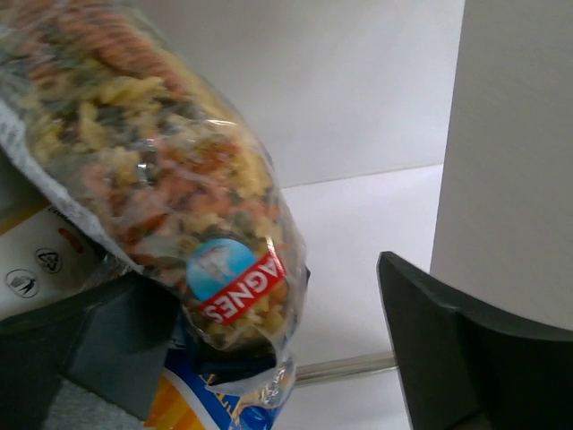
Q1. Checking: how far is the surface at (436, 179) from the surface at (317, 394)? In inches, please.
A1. Roughly 14.8 inches.

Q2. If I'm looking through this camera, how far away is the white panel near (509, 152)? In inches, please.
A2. Roughly 9.3 inches.

